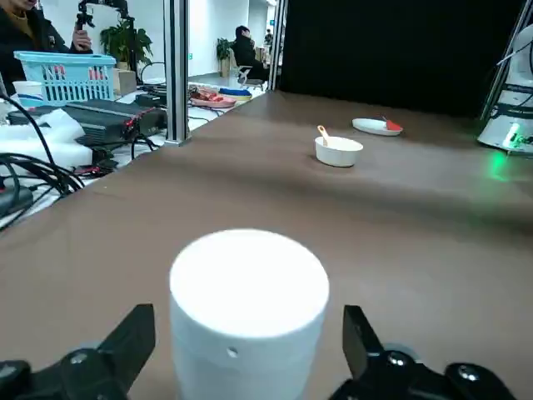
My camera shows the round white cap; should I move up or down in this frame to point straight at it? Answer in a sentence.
The answer is up.
